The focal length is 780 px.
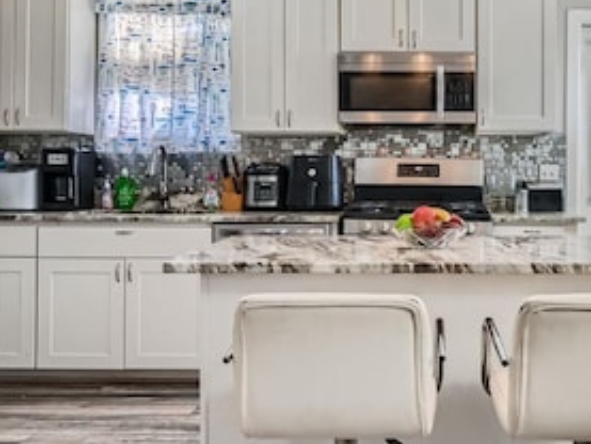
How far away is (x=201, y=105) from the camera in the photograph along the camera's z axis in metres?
4.85

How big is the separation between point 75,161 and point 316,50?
152 centimetres

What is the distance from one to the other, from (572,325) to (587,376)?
0.12m

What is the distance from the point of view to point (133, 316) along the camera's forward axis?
438 cm

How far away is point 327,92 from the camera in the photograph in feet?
14.6

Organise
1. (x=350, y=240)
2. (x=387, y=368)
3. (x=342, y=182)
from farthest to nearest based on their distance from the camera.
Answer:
(x=342, y=182)
(x=350, y=240)
(x=387, y=368)

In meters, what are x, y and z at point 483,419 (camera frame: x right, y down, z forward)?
(0.56, 0.59, 2.31)

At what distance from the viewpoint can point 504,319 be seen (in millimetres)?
2271

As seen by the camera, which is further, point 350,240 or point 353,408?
point 350,240

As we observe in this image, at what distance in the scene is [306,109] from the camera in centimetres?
448

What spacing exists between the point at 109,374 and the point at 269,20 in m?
2.14

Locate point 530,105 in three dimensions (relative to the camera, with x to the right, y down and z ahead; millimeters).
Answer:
(1351, -666, 4291)

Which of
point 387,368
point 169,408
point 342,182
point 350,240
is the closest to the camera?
point 387,368

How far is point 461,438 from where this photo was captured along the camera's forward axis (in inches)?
91.6

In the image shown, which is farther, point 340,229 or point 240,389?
point 340,229

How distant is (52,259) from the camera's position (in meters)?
4.41

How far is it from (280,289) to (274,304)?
21.2 inches

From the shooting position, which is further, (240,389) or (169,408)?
(169,408)

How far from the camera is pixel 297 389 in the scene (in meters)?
1.83

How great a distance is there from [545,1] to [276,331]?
3.19m

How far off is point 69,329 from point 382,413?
2958 mm

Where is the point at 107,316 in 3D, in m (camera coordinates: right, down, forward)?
(-0.97, 0.49, 4.39)

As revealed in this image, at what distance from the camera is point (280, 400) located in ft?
6.04
